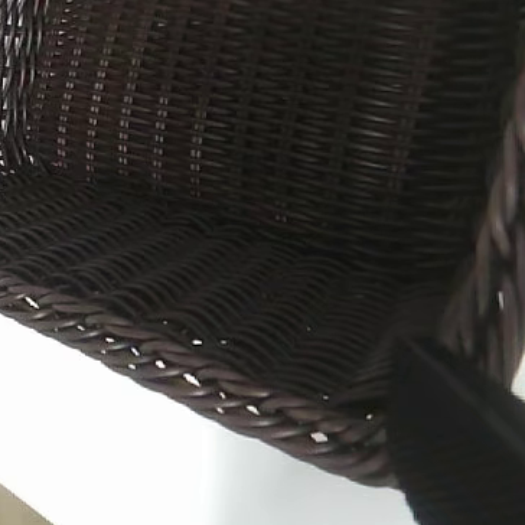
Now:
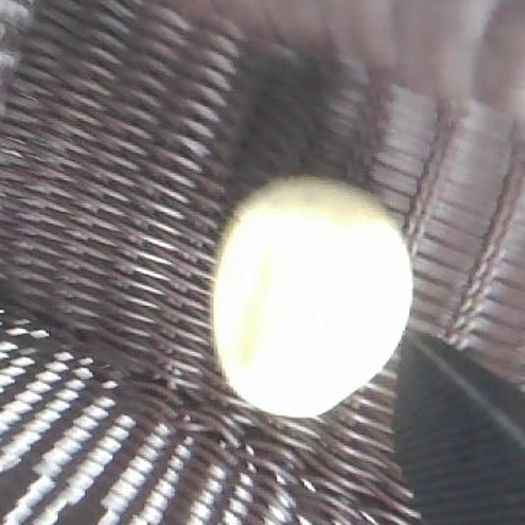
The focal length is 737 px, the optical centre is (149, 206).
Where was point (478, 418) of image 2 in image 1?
on the gripper
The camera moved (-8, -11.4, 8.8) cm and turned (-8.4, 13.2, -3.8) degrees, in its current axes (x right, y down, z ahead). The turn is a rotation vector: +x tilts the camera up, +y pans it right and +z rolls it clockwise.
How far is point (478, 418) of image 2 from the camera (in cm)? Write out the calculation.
In image 1: it moves with the camera, so can't triangulate
Depth by eye ~ 9.2 cm
